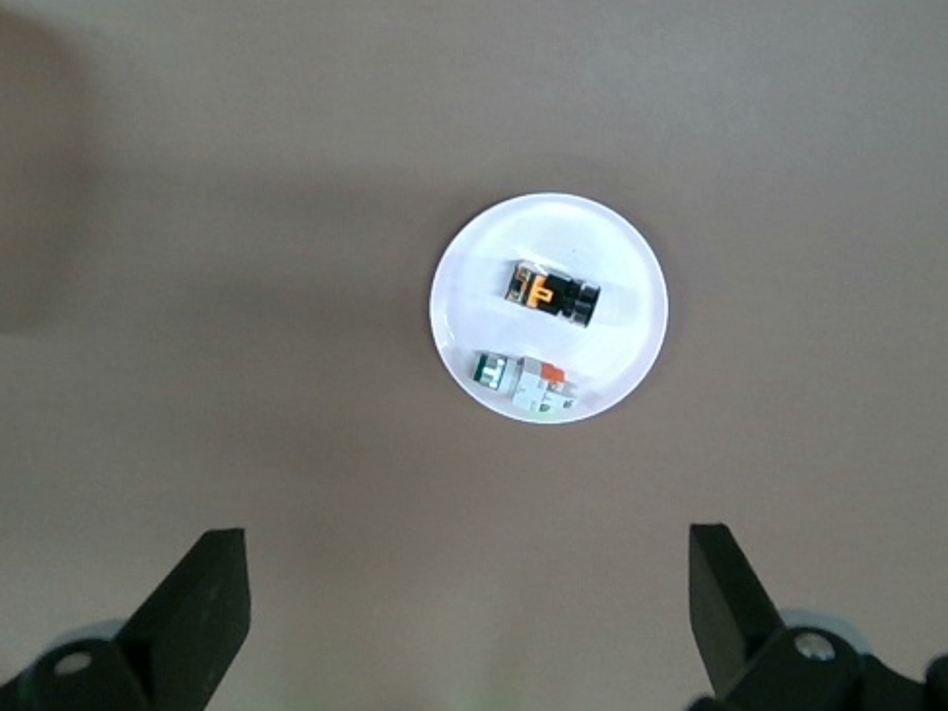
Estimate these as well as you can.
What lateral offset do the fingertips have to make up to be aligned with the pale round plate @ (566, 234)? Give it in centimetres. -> 5 cm to the right
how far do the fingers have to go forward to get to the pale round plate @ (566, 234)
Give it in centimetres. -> 43 cm
